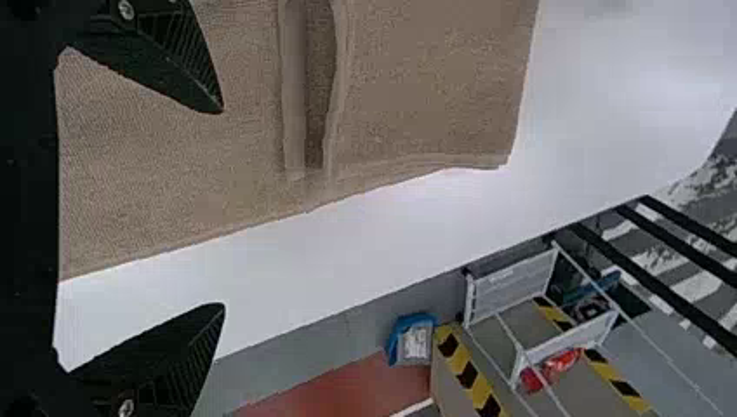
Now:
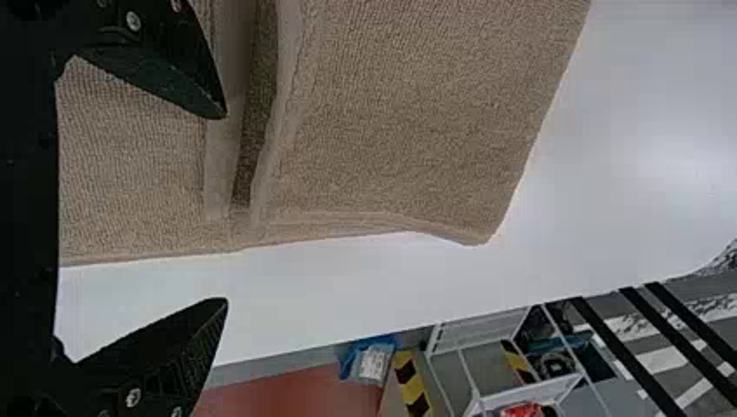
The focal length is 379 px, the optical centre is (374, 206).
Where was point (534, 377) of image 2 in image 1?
[572, 324]
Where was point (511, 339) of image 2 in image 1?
[543, 295]
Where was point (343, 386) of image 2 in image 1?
[392, 371]
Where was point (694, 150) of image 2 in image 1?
[663, 59]
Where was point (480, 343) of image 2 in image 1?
[514, 304]
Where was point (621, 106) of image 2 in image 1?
[591, 33]
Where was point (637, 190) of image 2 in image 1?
[622, 103]
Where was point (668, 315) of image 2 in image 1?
[692, 240]
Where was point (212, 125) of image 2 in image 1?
[286, 108]
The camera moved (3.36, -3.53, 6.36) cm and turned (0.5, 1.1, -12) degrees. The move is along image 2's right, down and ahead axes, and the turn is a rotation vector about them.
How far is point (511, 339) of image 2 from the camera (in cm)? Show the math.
Same point in image 1: (543, 295)
Lens distortion: small
With the camera's turn undone = (543, 295) rotated by (-0.5, -1.1, 12) degrees = (512, 330)
Disparity in y = 330 - 339 = -9 px, too small to triangulate
Estimated depth ≈ 217.2 cm
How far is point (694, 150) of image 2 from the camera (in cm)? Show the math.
Same point in image 1: (663, 59)
Lens distortion: small
With the camera's turn undone = (663, 59) rotated by (-0.5, -1.1, 12) degrees = (674, 126)
Disparity in y = 126 - 150 = -24 px
Pixels from centre = 126 - 206 = -80 px
Depth = (focal length * move down - pixels from centre * move ahead) / disparity = (379 * (-3.53) - (-80) * 6.36) / (-24) = (-1337.87 - (-508.8)) / (-24) = -829.07 / (-24) = 34.5 cm
